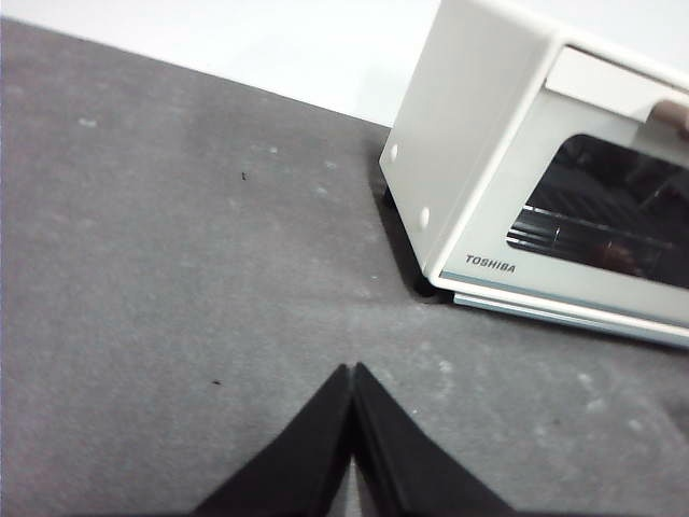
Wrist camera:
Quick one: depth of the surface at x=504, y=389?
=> 33.2 centimetres
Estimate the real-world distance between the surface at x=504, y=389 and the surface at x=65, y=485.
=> 25.7 centimetres
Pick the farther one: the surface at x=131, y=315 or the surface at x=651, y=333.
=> the surface at x=651, y=333
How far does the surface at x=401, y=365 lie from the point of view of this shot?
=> 31.5 centimetres
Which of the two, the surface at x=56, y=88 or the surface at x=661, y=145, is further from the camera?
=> the surface at x=56, y=88
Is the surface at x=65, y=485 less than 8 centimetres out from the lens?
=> nope
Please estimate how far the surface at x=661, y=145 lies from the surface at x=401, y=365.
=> 21.6 centimetres
